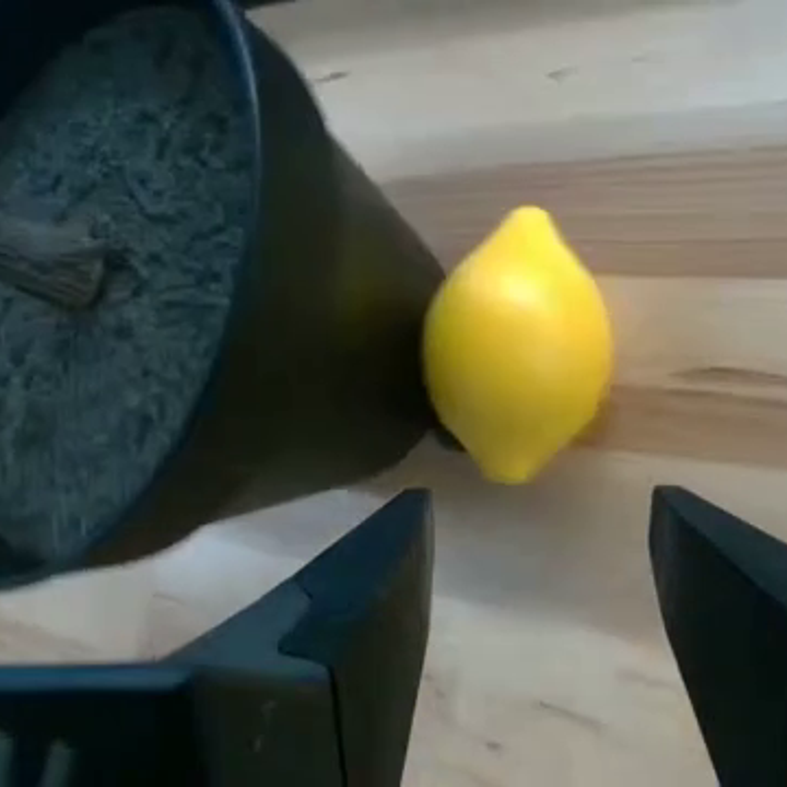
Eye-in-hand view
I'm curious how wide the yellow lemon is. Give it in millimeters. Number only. 48
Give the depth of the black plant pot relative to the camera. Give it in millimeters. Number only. 140
